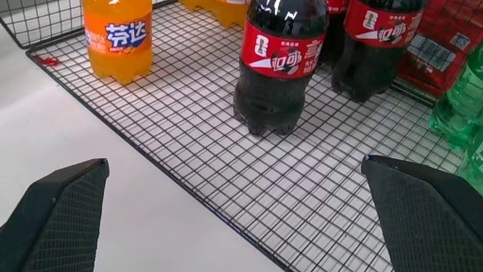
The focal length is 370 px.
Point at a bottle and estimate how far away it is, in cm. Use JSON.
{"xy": [286, 22], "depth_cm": 26.4}
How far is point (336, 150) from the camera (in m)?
0.331
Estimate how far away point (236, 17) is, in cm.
45.3
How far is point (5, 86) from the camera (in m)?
0.353
